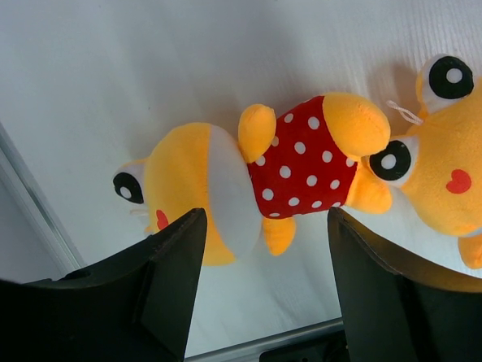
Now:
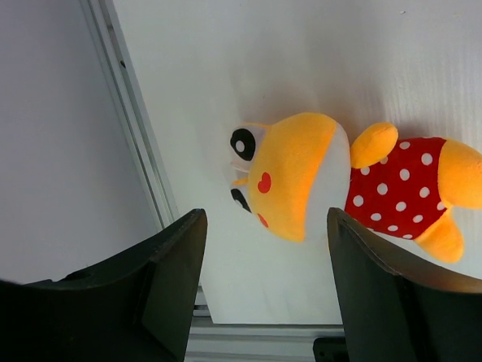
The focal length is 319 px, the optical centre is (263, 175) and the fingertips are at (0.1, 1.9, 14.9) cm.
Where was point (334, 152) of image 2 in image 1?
[217, 157]
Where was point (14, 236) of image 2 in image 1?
out of view
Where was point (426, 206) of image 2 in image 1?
[336, 168]
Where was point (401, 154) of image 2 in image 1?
[288, 128]
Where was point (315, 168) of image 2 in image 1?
[204, 183]
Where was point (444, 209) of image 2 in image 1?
[355, 163]
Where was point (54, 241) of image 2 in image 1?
out of view
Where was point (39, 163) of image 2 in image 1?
out of view
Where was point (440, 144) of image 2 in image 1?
[319, 102]
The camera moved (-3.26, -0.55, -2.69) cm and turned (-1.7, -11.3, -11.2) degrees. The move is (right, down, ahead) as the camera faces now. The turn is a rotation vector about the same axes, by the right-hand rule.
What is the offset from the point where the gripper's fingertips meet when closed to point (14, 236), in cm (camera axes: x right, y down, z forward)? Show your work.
Match in image 1: out of view, so can't triangulate
Estimated depth: about 27.4 cm
Right of the camera: about -21.8 cm
Down from the camera: about 5.3 cm
Offset = (right, down, depth) - fingertips = (-21.8, 5.3, 27.4) - (0.1, 1.9, 14.9) = (-21.9, 3.4, 12.5) cm
Would closing now pinch that exact spot? no
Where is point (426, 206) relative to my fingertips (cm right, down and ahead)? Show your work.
Match in image 1: (336, 168)
Lens distortion: too large to triangulate
Estimated depth: about 23.6 cm
Right of the camera = (x - centre x) * depth / focal length = (426 - 263) * 23.6 / 319 = 12.1 cm
Down from the camera = (y - centre y) * depth / focal length = (206 - 175) * 23.6 / 319 = 2.3 cm
Offset = (right, down, depth) - fingertips = (12.1, 2.3, 23.6) - (0.1, 1.9, 14.9) = (12.0, 0.4, 8.7) cm
Would closing now pinch that exact spot? no
